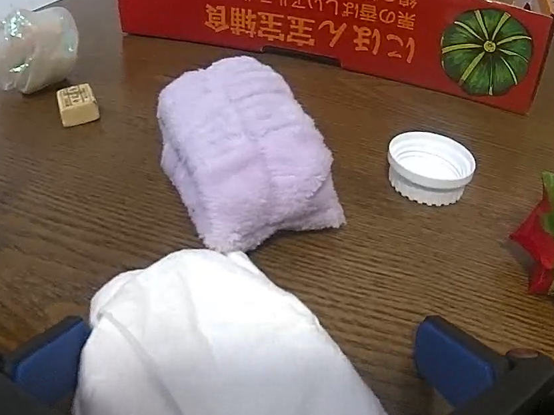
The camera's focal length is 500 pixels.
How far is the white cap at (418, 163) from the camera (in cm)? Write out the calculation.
Real size ≈ 3.8 cm
Edges: (388, 150), (466, 185)
Apparent size = √((466 − 388)² + (185 − 150)²) = 85 px
Depth = focal length × real size ÷ apparent size = 500 × 3.8 ÷ 85 = 22.4 cm
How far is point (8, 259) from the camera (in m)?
0.182
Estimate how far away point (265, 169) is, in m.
0.172
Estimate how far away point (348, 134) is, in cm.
25.7
